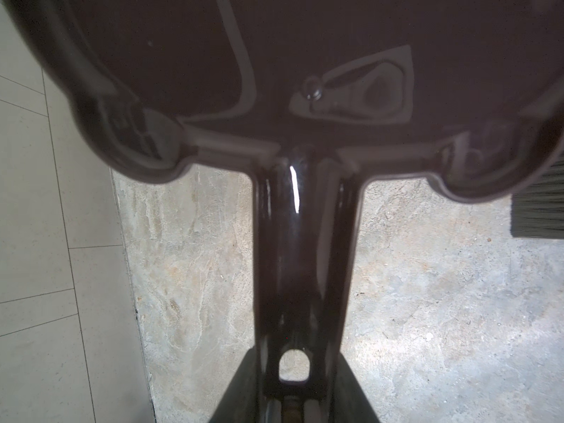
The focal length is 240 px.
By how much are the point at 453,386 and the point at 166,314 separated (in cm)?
38.9

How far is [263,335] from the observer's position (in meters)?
0.069

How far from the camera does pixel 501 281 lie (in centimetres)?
23.8

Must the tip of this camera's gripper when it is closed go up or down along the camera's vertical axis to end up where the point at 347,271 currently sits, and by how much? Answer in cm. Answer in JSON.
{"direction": "up", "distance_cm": 4.0}

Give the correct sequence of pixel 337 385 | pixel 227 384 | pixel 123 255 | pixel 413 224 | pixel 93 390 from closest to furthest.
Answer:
pixel 337 385 → pixel 413 224 → pixel 227 384 → pixel 93 390 → pixel 123 255

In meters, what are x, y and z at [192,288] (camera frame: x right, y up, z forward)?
(-0.134, -0.110, 0.355)

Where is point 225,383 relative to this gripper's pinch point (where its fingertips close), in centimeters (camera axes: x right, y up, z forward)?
(-8.2, -17.3, 23.6)

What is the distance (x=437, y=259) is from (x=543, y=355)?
4.99 inches

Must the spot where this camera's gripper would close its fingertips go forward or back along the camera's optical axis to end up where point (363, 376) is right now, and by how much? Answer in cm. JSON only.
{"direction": "forward", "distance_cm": 18.0}

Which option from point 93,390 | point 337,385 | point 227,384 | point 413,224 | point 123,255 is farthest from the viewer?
point 123,255

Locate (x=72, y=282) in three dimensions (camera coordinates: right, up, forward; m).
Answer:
(-0.327, -0.105, 0.374)

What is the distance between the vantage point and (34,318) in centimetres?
32.3

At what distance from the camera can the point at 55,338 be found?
335mm

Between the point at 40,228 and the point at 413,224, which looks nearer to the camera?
the point at 413,224

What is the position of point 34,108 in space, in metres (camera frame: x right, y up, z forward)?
(-0.399, 0.155, 0.403)

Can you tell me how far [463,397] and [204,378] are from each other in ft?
1.080

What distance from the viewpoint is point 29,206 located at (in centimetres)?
35.7

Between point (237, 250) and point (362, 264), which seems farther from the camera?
point (237, 250)

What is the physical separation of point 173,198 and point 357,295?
0.302 meters

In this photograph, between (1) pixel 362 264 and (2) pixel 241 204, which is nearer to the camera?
(1) pixel 362 264

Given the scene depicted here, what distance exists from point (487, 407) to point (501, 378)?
3.3cm

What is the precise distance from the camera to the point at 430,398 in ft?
0.814

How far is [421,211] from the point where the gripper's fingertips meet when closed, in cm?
24.3

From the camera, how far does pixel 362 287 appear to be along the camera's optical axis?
11.01 inches

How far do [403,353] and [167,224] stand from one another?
36.6 cm

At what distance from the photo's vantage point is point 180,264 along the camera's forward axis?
365 mm

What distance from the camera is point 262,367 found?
0.232ft
